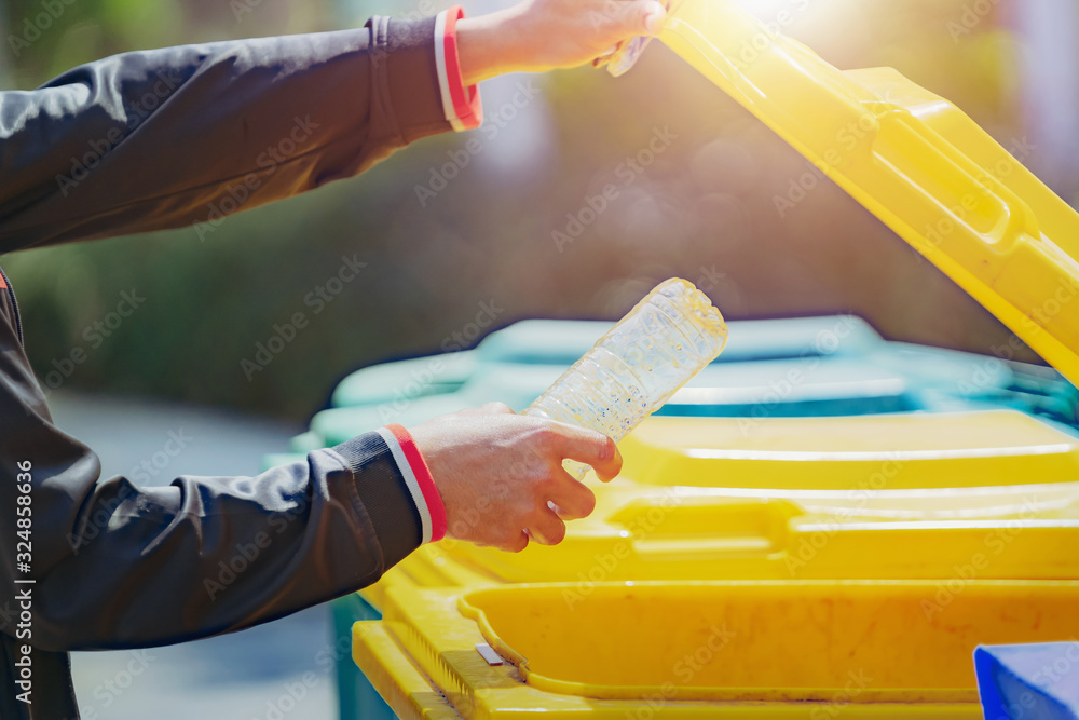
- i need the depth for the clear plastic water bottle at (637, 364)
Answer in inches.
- Approximately 43.1 inches.
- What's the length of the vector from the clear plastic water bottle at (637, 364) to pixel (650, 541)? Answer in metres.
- Estimated: 0.145 metres.
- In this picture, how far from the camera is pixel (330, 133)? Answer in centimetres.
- Around 112.9 centimetres.
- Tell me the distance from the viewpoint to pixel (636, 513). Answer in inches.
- It's roughly 45.5 inches from the lens.
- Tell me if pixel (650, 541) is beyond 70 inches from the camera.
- no
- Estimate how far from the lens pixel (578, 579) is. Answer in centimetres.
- It's roughly 112.6 centimetres from the lens.
